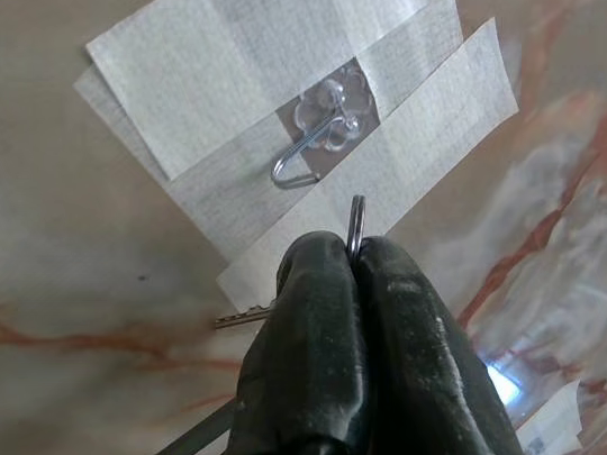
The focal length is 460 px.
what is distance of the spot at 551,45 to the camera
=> Depth: 147 mm.
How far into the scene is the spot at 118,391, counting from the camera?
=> Roughly 131 mm.
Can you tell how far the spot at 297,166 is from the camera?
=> Close to 125 mm.
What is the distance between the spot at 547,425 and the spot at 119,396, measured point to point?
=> 283 mm
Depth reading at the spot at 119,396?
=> Its depth is about 132 mm.
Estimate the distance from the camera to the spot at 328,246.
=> I'd estimate 93 mm.
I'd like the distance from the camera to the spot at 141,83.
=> Depth: 99 mm.
